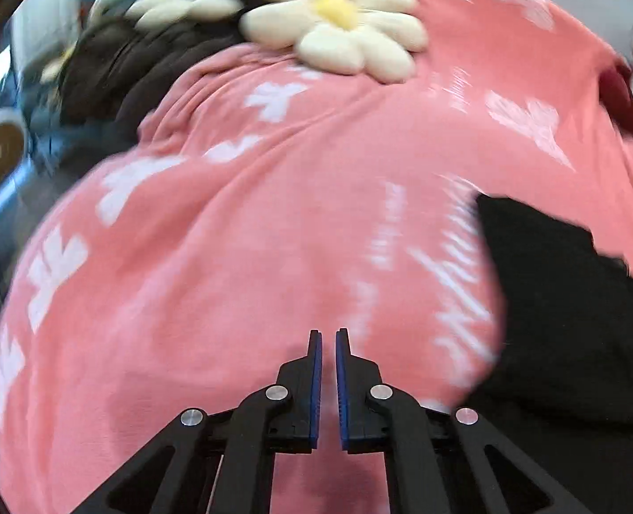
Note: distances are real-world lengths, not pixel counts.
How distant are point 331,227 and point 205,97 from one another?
0.39 metres

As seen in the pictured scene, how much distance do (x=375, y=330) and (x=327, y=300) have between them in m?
0.03

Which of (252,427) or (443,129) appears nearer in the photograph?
(252,427)

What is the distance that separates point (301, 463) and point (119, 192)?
0.30m

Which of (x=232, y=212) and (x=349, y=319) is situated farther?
(x=232, y=212)

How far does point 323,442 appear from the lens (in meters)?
0.11

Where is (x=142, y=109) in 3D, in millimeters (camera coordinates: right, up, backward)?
(-323, 274, -376)

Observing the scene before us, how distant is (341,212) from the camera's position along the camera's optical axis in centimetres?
20.6

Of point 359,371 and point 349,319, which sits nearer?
point 359,371

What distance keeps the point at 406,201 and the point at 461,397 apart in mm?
153

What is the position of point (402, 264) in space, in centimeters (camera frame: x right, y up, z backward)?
(5.5, -0.4, -17.0)

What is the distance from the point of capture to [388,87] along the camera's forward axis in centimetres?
47.1

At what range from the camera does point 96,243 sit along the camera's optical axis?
0.670 ft

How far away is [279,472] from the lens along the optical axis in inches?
3.88

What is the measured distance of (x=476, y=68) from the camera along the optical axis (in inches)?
19.79

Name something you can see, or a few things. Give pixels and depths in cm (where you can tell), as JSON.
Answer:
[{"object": "plush daisy", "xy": [334, 22]}, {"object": "bare pink cloth", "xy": [240, 262], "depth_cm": 18.2}]

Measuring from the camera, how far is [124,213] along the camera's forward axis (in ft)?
0.72

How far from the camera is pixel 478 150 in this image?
29.7cm
